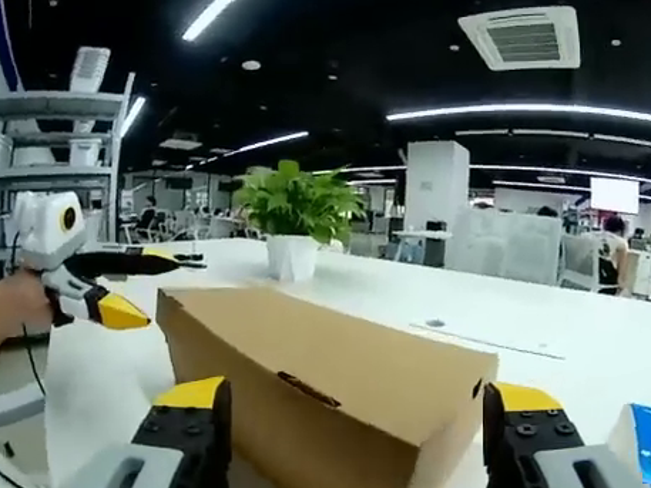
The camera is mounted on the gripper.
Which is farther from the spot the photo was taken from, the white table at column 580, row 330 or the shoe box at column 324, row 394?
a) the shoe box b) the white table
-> b
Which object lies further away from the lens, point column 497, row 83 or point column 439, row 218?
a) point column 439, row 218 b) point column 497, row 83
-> a
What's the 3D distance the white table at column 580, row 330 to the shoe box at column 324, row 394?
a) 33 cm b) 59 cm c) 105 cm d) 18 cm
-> b
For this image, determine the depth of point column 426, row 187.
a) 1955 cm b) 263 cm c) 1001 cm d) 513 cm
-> d
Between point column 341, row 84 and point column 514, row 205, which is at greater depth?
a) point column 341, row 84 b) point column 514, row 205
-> b
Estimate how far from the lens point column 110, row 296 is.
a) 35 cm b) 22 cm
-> b
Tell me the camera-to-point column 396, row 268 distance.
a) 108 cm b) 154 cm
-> a
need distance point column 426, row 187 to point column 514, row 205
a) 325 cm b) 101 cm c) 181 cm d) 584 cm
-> c
